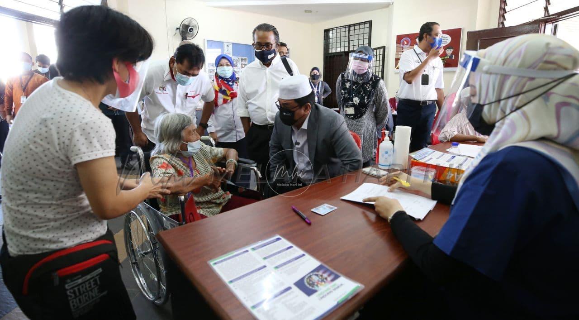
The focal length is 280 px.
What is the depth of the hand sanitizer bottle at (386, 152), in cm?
164.8
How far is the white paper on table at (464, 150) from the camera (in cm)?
199.1
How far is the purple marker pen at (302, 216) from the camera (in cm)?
111.9
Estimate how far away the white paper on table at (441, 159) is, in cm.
170.2
